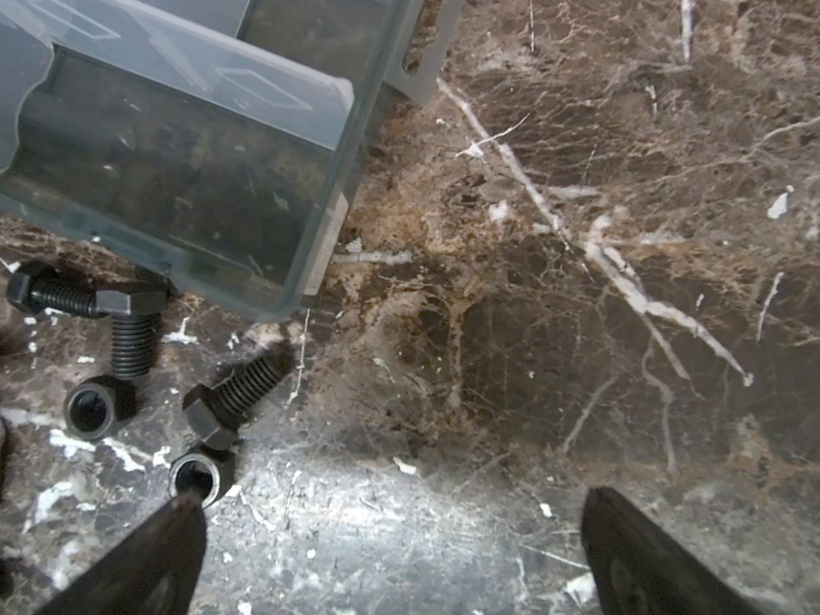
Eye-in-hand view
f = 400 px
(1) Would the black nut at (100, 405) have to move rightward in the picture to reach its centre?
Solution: yes
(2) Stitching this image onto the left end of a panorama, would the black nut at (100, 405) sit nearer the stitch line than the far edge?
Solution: no
